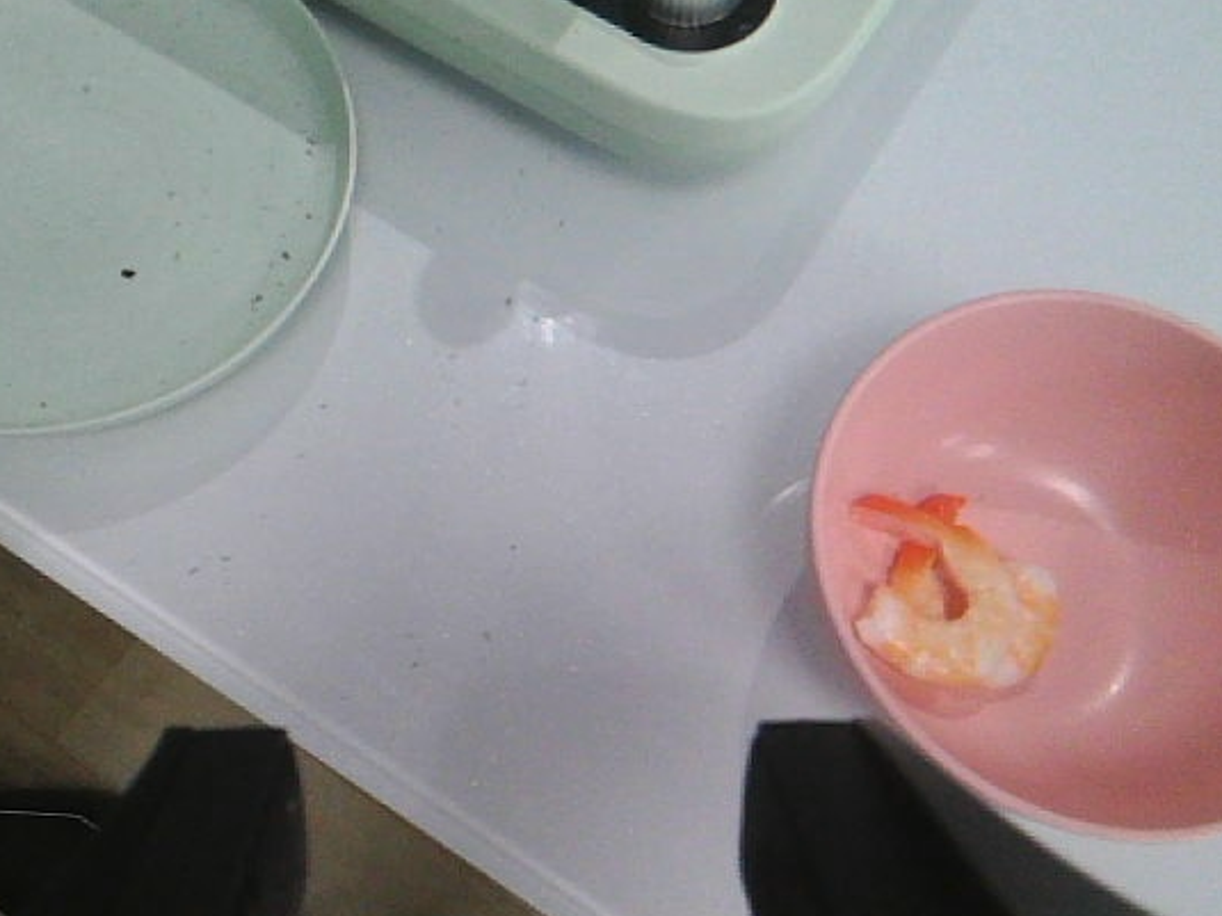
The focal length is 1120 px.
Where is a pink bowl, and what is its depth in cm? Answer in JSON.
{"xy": [1076, 414], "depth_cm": 31.2}
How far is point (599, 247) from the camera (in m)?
0.359
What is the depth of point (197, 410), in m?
0.335
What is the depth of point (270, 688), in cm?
31.1
